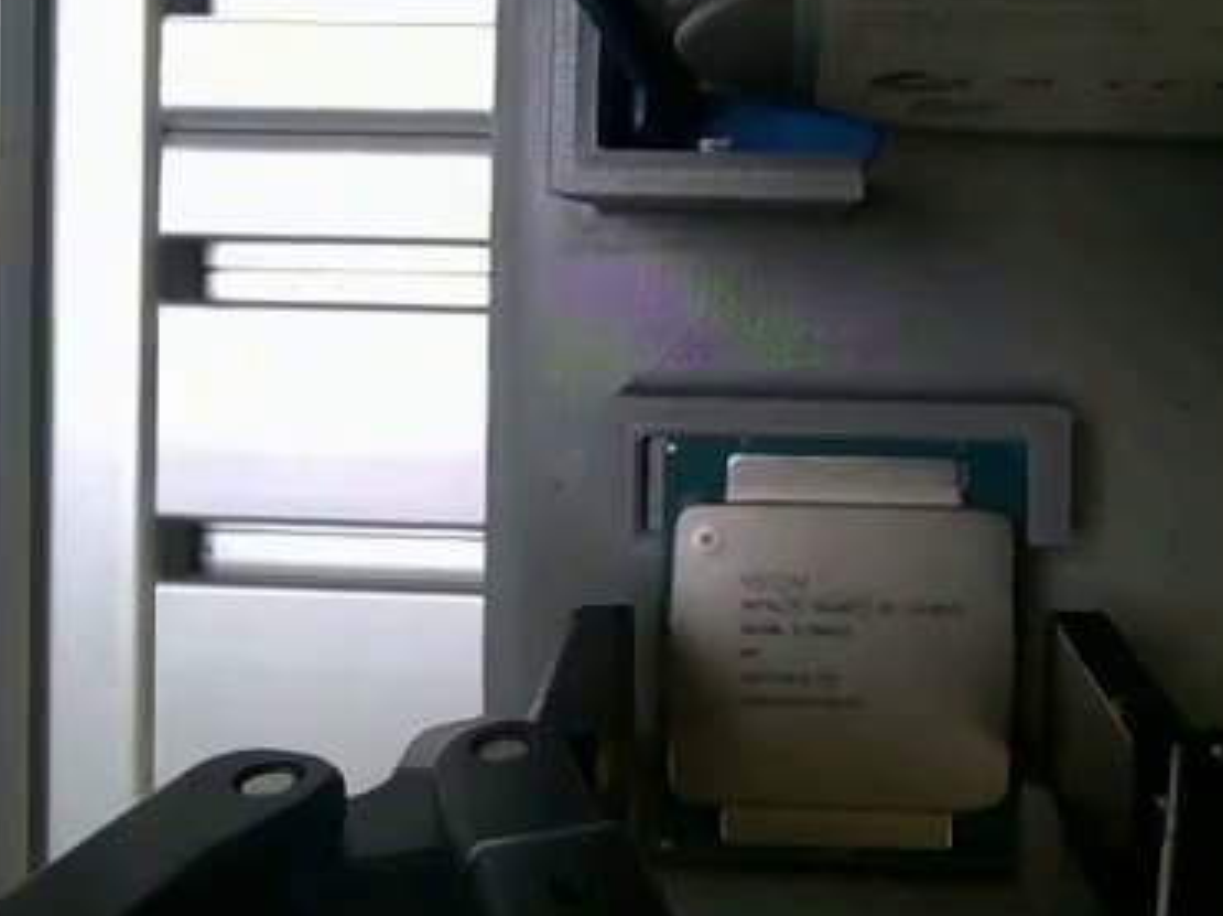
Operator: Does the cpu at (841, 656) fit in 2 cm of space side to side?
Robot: nope
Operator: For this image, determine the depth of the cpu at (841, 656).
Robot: 15.4 cm
